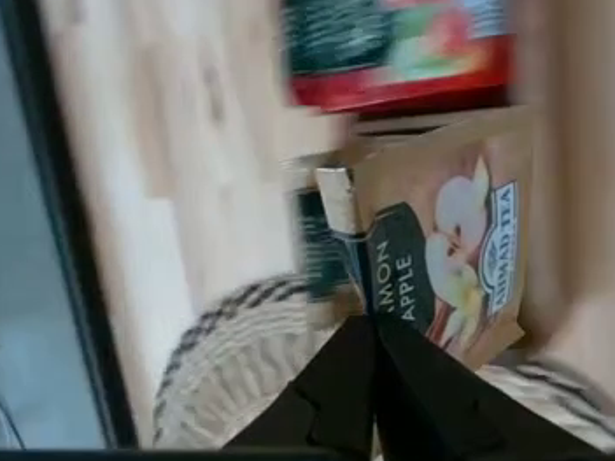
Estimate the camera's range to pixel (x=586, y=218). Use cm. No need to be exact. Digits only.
22
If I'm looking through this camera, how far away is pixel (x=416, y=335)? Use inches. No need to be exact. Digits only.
4
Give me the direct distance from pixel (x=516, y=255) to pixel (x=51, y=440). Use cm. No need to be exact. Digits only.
274
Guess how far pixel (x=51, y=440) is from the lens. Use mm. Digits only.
2458
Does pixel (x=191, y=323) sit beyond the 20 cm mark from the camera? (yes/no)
yes
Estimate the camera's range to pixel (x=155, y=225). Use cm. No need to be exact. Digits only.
37
